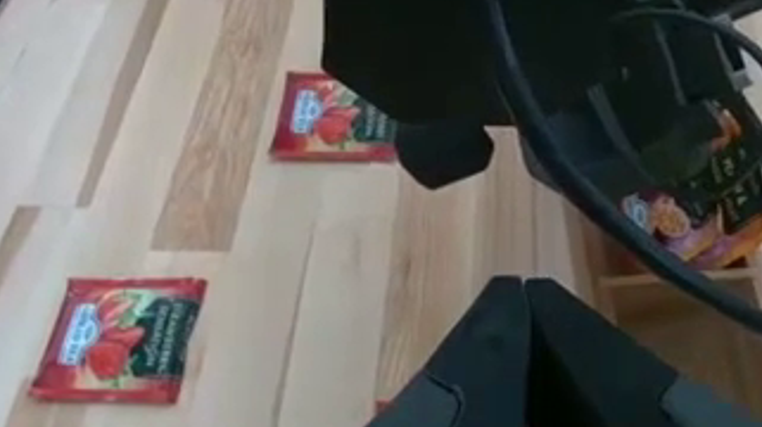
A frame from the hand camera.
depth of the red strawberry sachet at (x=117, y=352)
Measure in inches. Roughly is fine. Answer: 15 in from the camera.
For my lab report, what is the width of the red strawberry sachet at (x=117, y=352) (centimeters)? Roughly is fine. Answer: That'd be about 7 cm.
